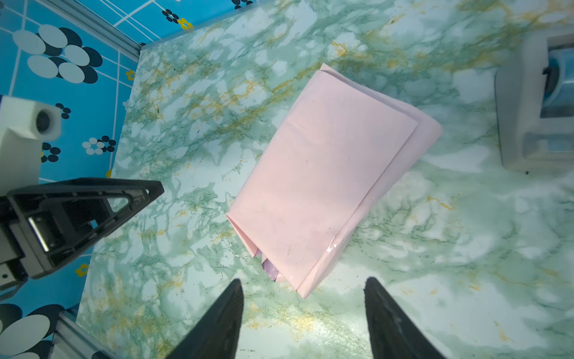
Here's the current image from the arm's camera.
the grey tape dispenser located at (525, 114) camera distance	0.188m
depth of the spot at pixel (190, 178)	0.412m
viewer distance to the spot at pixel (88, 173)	0.563m
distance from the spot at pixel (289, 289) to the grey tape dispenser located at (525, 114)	0.323m
